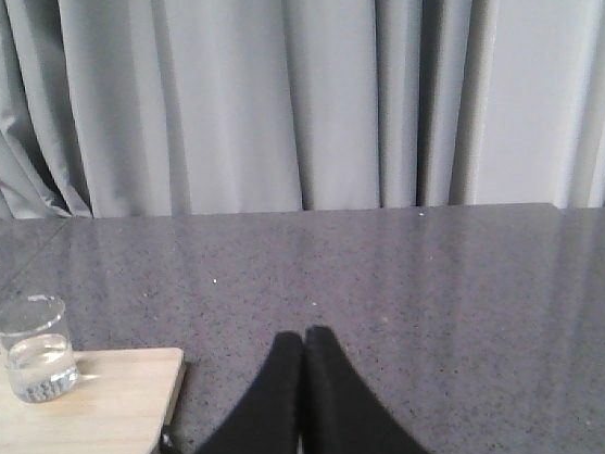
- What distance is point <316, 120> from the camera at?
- Point <316, 120> sits about 71.1 cm away.
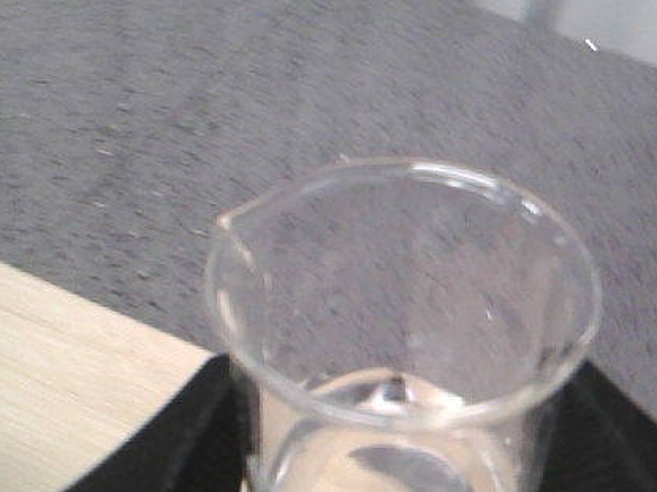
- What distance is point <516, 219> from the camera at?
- Point <516, 219> sits about 10.6 cm away.
